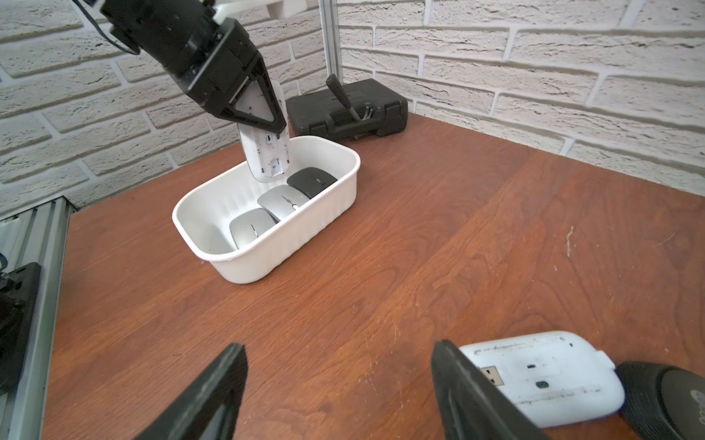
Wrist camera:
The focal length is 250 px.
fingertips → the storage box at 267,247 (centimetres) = 19.9
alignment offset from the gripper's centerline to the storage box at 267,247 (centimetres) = 8.4 to the left / 6.4 down
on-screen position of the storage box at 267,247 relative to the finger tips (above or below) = above
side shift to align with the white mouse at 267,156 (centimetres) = 10.0 to the left
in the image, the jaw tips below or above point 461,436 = above
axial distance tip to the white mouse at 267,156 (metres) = 0.264
